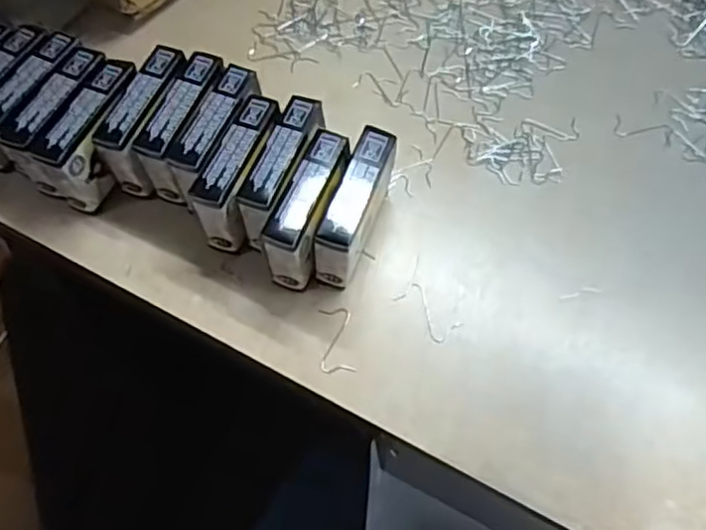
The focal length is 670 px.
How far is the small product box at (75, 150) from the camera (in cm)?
39.6
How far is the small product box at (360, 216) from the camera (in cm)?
36.8
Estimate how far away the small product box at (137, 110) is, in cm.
39.4
